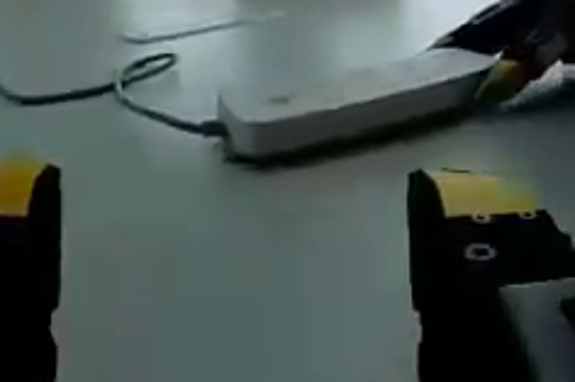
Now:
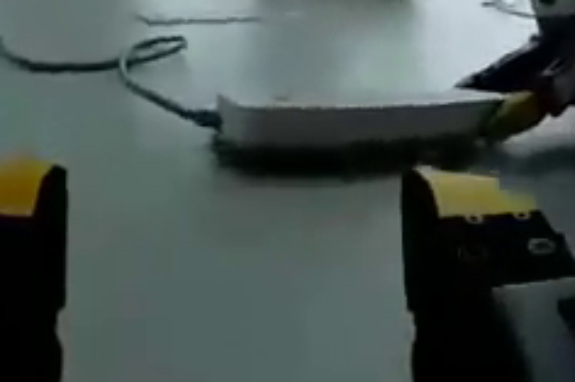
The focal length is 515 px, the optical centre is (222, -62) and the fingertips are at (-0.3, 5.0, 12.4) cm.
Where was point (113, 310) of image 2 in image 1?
[116, 321]
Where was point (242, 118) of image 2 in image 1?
[241, 122]
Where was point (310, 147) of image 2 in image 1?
[310, 142]
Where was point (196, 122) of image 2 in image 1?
[197, 133]
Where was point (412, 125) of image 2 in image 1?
[407, 107]
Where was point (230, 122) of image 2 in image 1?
[232, 129]
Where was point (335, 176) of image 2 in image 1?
[332, 159]
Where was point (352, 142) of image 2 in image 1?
[350, 131]
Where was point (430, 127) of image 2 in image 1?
[423, 107]
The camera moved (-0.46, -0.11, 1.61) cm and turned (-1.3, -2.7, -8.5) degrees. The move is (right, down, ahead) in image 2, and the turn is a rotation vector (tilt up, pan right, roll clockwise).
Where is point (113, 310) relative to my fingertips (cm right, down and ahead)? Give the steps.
Match in image 1: (116, 321)
Lens distortion: too large to triangulate
Estimated depth ≈ 15.4 cm
Right of the camera ≈ -4.1 cm
Down from the camera ≈ 14.1 cm
Offset = (right, down, depth) - fingertips = (-4.1, 14.1, 15.4) - (-0.3, 5.0, 12.4) = (-3.8, 9.1, 3.0) cm
Between the fingers? no
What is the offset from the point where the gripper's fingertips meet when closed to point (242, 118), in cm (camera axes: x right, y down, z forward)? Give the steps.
Match in image 1: (241, 122)
Lens distortion: too large to triangulate
Estimated depth ≈ 29.8 cm
Right of the camera ≈ 1.2 cm
Down from the camera ≈ 10.8 cm
Offset = (right, down, depth) - fingertips = (1.2, 10.8, 29.8) - (-0.3, 5.0, 12.4) = (1.5, 5.8, 17.4) cm
Between the fingers? no
